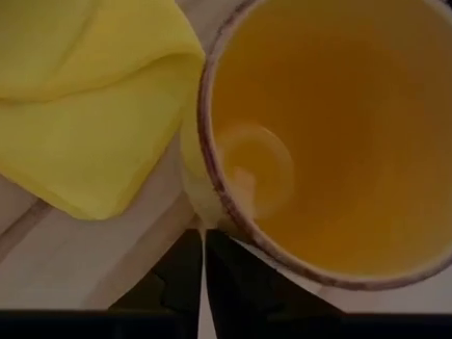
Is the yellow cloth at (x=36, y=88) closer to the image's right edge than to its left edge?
no
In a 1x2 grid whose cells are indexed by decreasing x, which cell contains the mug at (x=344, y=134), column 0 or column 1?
column 0
